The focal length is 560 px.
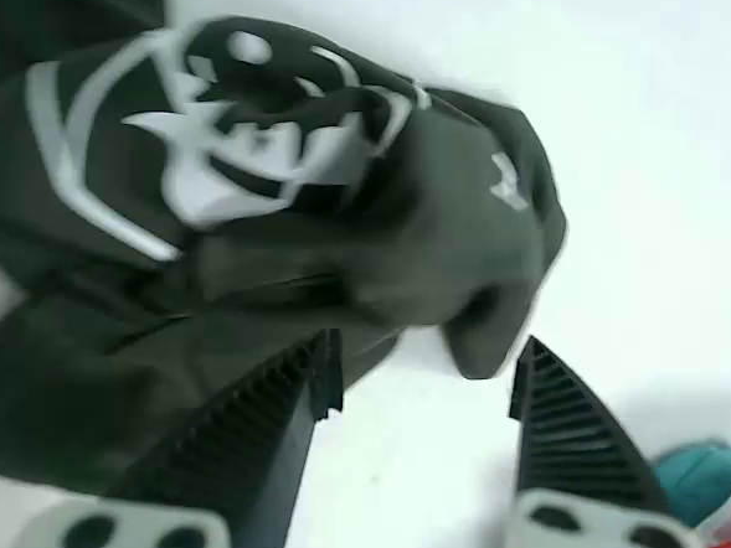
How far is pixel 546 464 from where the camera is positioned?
8.8cm

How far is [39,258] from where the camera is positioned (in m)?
0.210

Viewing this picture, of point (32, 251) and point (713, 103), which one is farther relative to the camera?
point (713, 103)

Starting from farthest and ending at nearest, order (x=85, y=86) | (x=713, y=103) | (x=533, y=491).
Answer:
(x=713, y=103), (x=85, y=86), (x=533, y=491)

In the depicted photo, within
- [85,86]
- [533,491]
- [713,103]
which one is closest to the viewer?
[533,491]

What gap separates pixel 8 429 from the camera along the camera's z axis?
21.8cm

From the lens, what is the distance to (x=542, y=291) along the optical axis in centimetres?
24.9

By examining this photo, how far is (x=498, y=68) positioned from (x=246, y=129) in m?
0.111

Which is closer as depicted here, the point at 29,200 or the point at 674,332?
the point at 29,200

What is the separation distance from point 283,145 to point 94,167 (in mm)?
65

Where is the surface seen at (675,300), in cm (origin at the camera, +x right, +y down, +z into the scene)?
(14.4, 1.2, 25.8)

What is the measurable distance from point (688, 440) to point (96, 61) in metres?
0.299

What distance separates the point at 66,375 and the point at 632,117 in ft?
0.852

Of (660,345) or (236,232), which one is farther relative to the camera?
(660,345)

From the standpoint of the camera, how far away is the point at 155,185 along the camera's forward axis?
202 millimetres

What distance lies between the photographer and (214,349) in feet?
0.715

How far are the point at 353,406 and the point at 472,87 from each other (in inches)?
5.73

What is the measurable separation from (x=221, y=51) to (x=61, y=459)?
0.167m

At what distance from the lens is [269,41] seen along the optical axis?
0.670ft

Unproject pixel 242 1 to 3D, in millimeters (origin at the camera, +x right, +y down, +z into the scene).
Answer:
(-48, -107, 222)

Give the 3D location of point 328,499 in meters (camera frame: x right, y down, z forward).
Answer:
(-0.016, 0.097, 0.244)

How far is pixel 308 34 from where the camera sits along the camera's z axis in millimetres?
211

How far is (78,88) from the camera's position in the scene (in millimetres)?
196
